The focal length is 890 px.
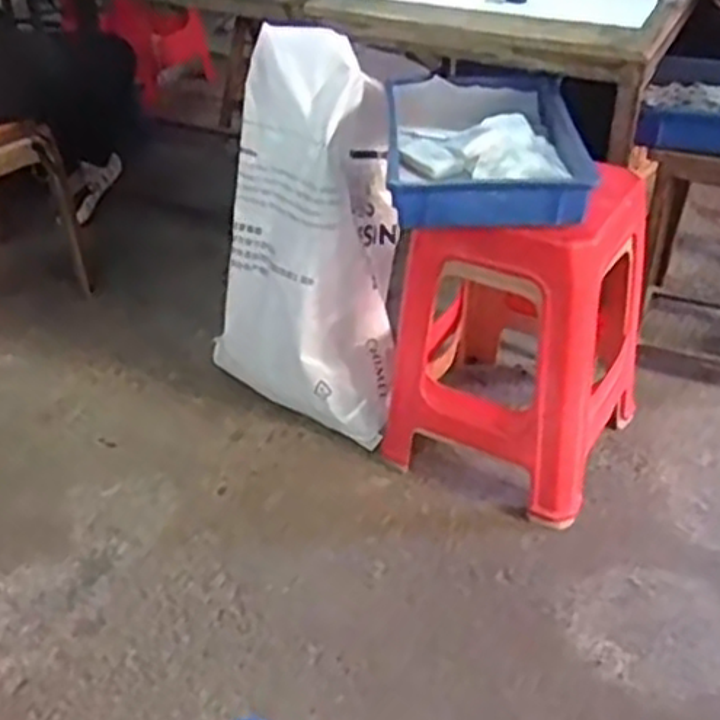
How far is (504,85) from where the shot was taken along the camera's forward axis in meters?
1.393

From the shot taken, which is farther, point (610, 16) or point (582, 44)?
point (610, 16)

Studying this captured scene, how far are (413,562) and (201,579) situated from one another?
0.316m

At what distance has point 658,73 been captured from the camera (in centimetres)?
148.1

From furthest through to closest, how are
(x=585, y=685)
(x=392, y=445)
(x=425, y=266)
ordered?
(x=392, y=445) > (x=425, y=266) > (x=585, y=685)

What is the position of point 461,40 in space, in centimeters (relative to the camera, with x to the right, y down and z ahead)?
(15.8, -49.0, 139.1)

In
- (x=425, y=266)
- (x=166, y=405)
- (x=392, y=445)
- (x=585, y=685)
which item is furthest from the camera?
(x=166, y=405)

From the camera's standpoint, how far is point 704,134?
1.345 m

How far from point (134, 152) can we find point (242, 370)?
82.7 cm

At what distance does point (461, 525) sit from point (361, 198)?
0.589 meters

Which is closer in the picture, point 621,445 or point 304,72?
point 304,72

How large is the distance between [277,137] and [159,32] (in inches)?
52.85

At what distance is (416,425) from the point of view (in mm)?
1416

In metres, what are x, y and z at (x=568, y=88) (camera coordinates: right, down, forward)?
(0.309, -0.402, 1.328)

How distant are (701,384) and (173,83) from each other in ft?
5.609

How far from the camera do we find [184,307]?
177.6 cm

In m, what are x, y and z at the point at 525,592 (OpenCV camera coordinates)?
(0.243, 0.341, 1.274)

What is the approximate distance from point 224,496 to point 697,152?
0.925 metres

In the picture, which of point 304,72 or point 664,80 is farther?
point 664,80

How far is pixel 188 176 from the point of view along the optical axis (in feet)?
7.445

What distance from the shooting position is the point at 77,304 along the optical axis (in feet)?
5.919

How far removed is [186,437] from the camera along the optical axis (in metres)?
1.555

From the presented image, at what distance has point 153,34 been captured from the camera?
2.529 meters
